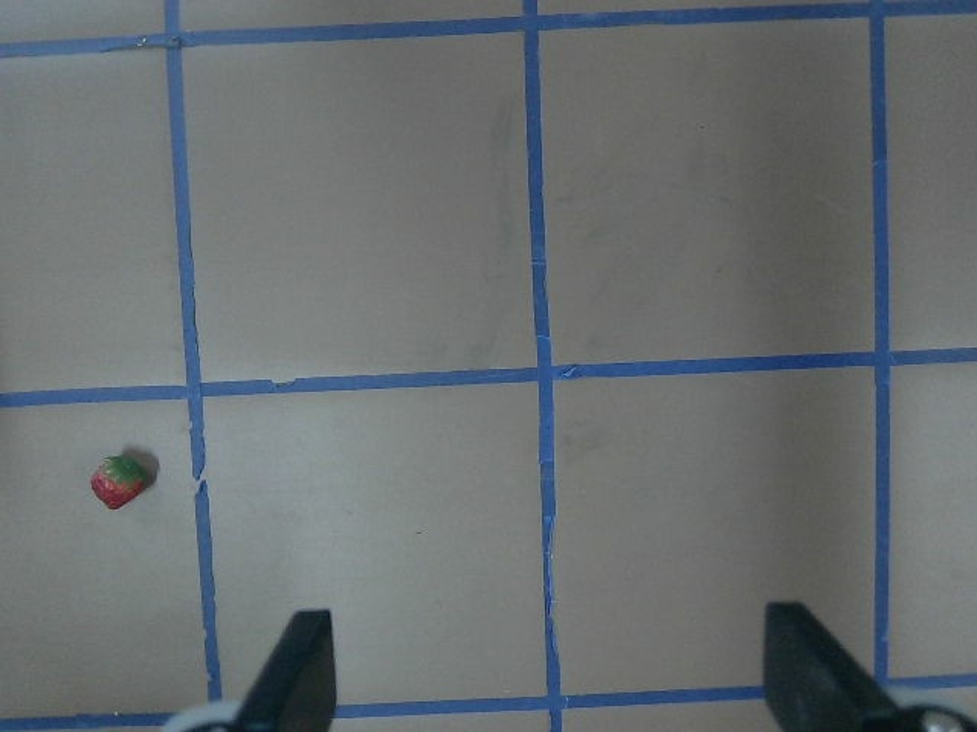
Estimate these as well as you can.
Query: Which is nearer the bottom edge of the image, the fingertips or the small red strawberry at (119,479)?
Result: The fingertips are nearer the bottom of the image than the small red strawberry at (119,479).
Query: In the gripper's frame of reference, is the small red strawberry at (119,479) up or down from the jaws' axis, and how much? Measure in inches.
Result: Go 1.9 in down.
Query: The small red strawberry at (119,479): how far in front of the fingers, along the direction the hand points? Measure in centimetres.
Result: That'd be 30.1 cm.
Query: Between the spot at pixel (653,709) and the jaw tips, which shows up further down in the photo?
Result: In the photo, the spot at pixel (653,709) appears further down.
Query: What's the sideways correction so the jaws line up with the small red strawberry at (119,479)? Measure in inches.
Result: About 10.3 in to the left.
